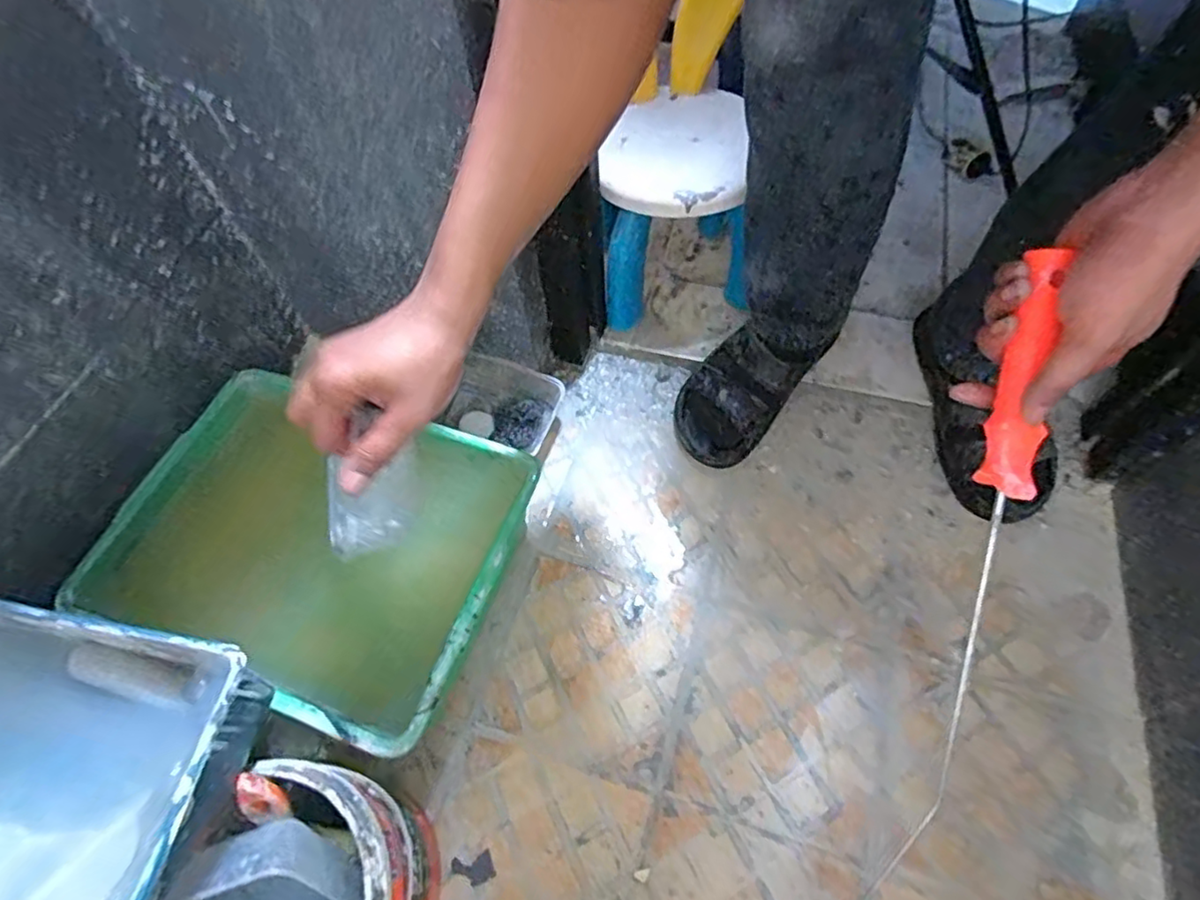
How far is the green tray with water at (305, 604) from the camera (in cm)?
65.1
